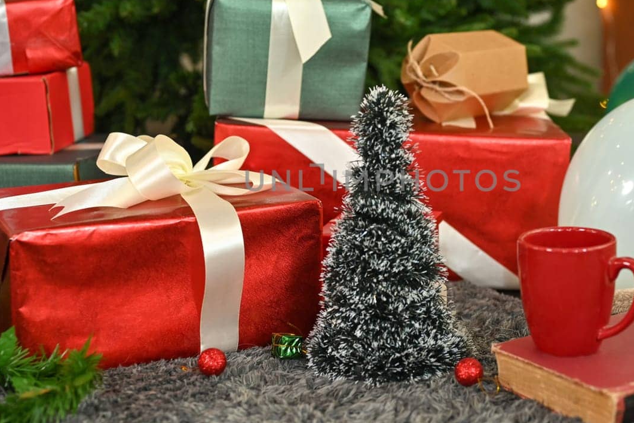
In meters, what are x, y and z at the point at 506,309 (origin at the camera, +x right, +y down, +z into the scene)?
(0.23, 0.12, 1.12)

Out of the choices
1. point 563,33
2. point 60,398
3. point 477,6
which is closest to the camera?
point 60,398

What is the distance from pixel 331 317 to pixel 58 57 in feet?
2.06

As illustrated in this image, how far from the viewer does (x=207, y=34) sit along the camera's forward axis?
123 cm

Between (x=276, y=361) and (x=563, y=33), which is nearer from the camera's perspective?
(x=276, y=361)

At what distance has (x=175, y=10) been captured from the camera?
1.66 metres

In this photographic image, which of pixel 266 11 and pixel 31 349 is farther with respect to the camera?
pixel 266 11

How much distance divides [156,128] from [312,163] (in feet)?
3.15

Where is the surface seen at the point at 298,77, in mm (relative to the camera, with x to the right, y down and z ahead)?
(-25, -178, 1228)

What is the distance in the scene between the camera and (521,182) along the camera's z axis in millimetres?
1209

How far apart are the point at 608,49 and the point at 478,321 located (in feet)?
6.66

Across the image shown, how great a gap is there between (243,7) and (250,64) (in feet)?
0.25

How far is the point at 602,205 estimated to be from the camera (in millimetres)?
1042

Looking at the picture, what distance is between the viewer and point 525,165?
1200 millimetres

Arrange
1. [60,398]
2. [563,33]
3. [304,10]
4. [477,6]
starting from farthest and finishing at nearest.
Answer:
[563,33] > [477,6] > [304,10] > [60,398]

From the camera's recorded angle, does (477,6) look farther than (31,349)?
Yes

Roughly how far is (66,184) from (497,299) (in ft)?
1.78

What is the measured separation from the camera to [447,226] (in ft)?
4.04

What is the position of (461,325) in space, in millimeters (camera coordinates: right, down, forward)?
(166, 132, 1061)

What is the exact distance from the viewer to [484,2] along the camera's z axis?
168cm

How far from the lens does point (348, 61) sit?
123cm

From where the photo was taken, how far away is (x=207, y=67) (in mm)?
1239

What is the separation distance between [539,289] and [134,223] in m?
0.40
